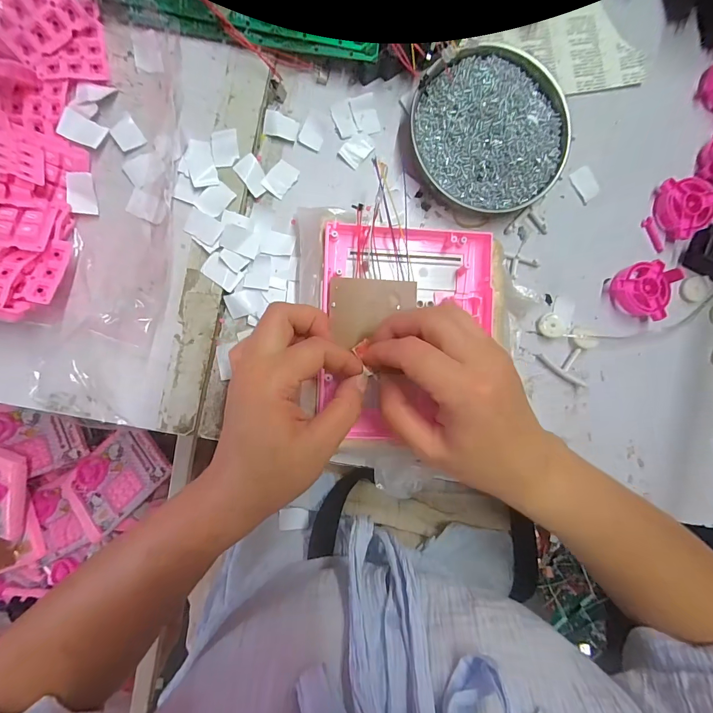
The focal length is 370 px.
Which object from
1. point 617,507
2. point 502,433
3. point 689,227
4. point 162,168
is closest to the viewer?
point 502,433

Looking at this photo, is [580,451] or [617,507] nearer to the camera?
[617,507]

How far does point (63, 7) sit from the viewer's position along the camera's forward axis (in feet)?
0.881

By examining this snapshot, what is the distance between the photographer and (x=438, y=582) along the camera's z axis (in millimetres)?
271

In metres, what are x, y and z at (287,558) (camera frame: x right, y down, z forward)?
(-0.067, 0.195, 0.356)

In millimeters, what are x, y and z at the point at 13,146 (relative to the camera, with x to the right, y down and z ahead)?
(-245, -150, 264)

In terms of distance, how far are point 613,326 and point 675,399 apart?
9.9 centimetres

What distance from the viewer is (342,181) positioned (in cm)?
32.0

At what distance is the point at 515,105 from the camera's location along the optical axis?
315 millimetres

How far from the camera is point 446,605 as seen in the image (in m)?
0.249

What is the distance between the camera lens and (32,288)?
0.256 m

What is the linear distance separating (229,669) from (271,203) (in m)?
0.325

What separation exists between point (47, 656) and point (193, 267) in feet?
0.875

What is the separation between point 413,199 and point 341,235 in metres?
0.085

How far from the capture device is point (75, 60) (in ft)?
0.921

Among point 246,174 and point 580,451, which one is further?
point 580,451

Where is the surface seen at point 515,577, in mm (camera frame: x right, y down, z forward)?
(167, 233, 389)

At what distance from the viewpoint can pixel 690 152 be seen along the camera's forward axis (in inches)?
13.91

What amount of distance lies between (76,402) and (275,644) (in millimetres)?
231

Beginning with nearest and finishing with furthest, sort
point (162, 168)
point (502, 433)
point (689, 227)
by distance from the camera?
point (502, 433) < point (162, 168) < point (689, 227)

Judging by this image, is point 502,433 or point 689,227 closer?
point 502,433

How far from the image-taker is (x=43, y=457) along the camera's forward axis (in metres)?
0.621

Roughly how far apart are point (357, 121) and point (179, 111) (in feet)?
0.474
